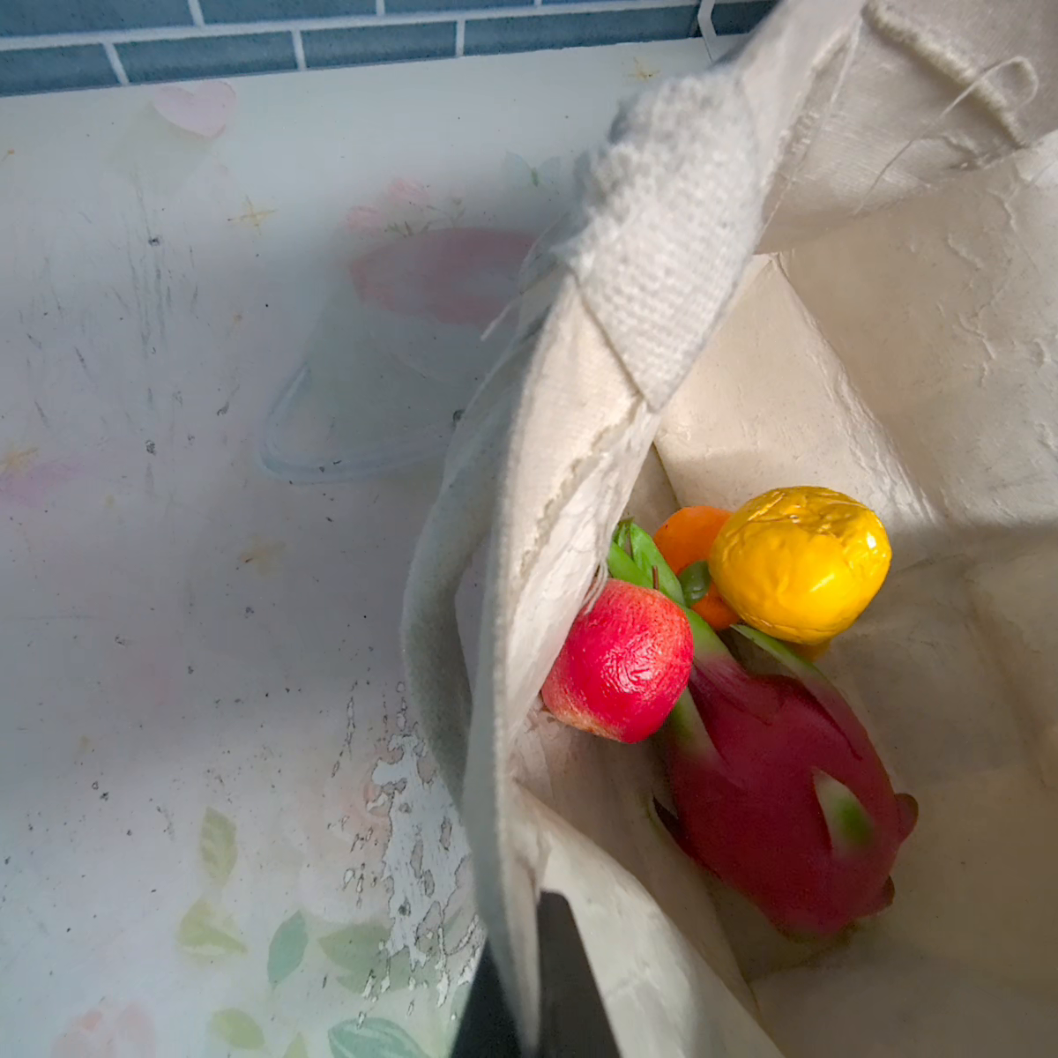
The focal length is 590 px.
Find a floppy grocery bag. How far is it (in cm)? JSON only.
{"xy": [1034, 304], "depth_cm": 19.6}
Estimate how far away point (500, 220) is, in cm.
41.1
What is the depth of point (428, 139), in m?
0.422
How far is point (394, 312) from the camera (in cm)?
37.3
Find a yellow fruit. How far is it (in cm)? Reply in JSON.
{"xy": [798, 563], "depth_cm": 20.7}
